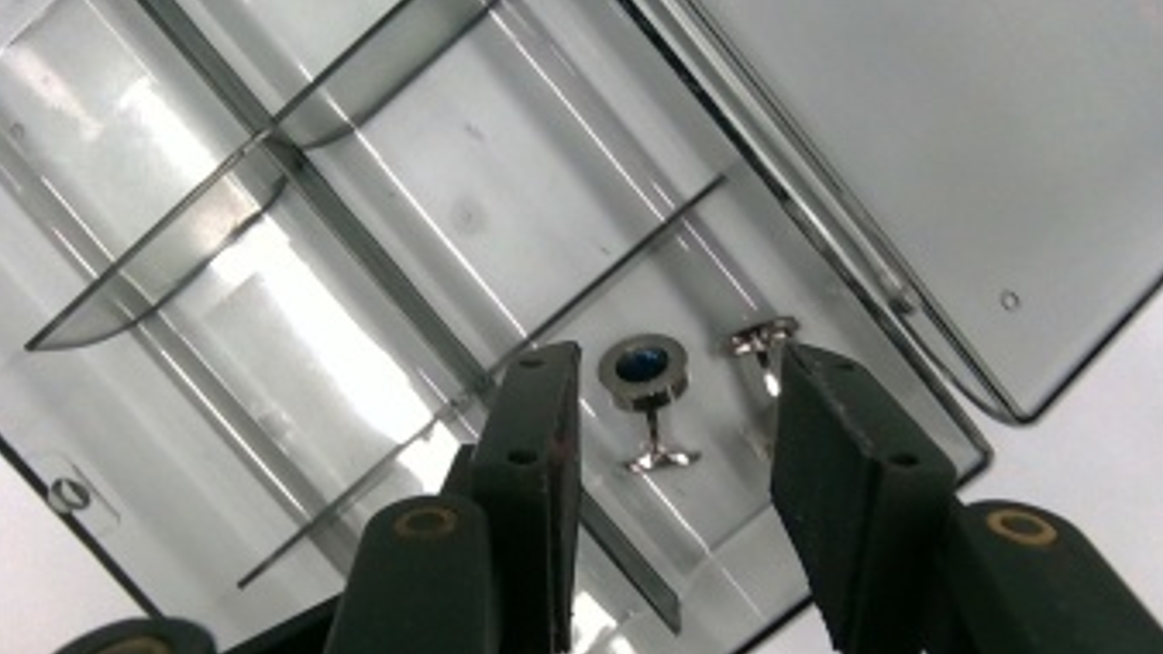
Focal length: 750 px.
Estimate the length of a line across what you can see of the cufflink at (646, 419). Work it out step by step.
True size: about 2.8 cm
Edges: (641, 335), (650, 465)
Size in pixels = sqrt((650 - 641)^2 + (465 - 335)^2) = 130 px
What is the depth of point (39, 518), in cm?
16.3
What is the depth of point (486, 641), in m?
0.058
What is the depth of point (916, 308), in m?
0.112
